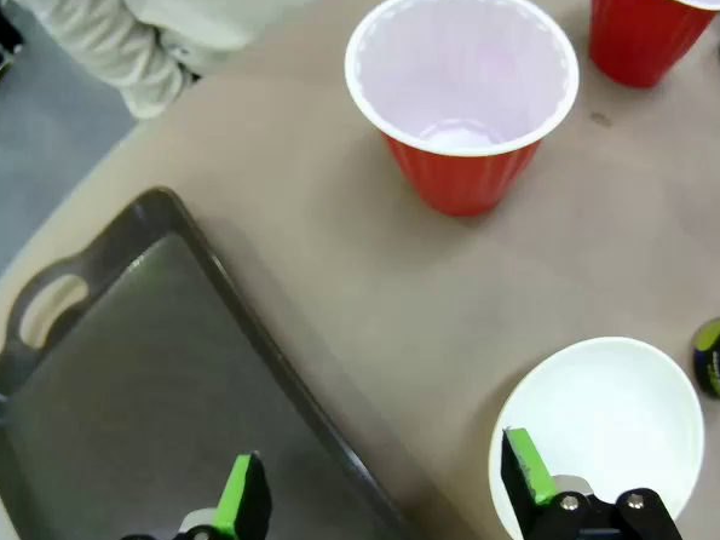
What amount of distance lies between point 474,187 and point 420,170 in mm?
26

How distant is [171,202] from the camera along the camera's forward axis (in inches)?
10.29

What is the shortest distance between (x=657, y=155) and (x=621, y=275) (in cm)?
9.3

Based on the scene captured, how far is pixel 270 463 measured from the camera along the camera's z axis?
234mm

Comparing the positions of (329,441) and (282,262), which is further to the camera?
(282,262)

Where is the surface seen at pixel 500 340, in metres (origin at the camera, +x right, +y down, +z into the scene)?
(0.077, 0.039, 0.232)

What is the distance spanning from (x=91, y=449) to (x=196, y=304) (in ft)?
0.455

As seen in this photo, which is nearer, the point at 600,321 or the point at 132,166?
the point at 600,321

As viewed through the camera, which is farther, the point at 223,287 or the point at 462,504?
the point at 223,287

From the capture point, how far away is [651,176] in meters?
0.238

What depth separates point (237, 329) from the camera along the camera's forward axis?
10.16 inches

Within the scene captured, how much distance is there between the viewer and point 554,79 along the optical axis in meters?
0.163

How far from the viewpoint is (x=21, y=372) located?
0.909 ft

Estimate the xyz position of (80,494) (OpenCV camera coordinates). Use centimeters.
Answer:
(-20.8, 16.5, 24.8)

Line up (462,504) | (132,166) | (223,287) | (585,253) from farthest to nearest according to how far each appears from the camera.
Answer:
(132,166)
(223,287)
(585,253)
(462,504)

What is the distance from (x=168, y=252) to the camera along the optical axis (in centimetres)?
28.1

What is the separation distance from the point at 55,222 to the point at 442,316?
12.87 inches

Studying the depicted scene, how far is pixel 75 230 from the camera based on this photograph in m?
0.308

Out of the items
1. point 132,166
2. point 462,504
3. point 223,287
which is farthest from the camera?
point 132,166

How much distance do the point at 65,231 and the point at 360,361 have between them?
0.269m

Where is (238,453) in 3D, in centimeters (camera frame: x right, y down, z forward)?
(-7.2, 10.8, 23.9)

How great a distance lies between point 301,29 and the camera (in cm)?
31.4
